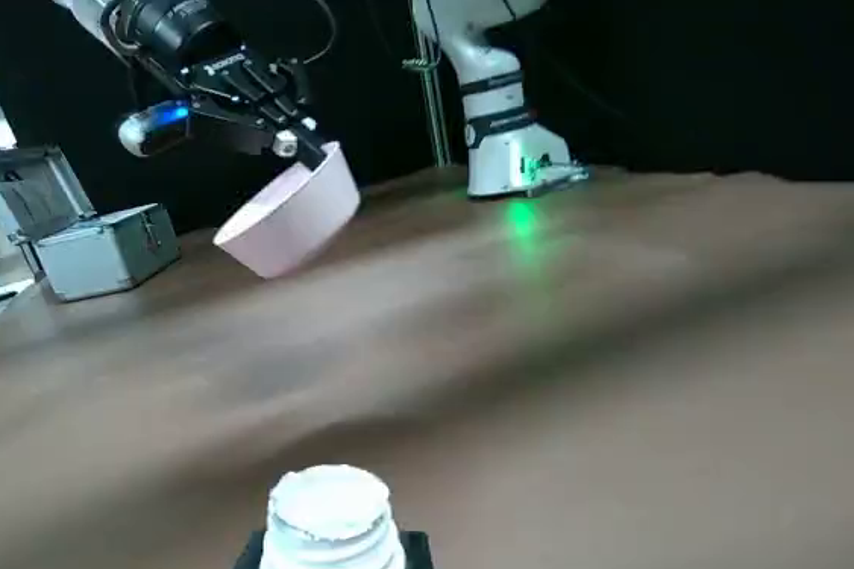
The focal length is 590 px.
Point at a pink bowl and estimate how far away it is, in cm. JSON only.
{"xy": [290, 220], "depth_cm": 44.1}
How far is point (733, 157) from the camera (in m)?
0.857
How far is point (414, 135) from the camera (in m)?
1.705
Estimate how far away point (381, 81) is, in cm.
161.7
